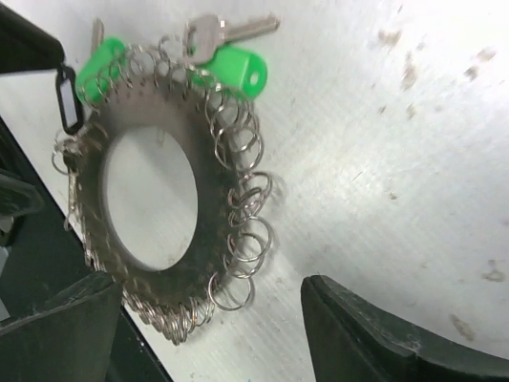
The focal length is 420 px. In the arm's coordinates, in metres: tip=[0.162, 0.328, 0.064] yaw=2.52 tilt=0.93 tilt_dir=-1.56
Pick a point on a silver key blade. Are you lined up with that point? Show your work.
Silver key blade: pixel (261, 26)
Where the gripper would land, going straight down: (289, 250)
Gap right in the image ≈ -0.018 m
Gap up in the image ≈ 0.103 m
Image right, in the arm's axes = (cos(yaw), sin(yaw)) = (cos(2.52), sin(2.52)) = (-0.813, 0.582)
Image up, in the arm's axes = (-sin(yaw), cos(yaw)) = (-0.582, -0.813)
Move = gap right · image right + gap up · image up = -0.018 · (-0.813, 0.582) + 0.103 · (-0.582, -0.813) = (-0.045, -0.094) m
New position = tip + move = (0.162, 0.328) + (-0.045, -0.094) = (0.117, 0.234) m
Distance to move = √((-0.045)² + (-0.094)²) = 0.104 m
Lined up (within 0.02 m)? 0.104 ≥ 0.02, so no
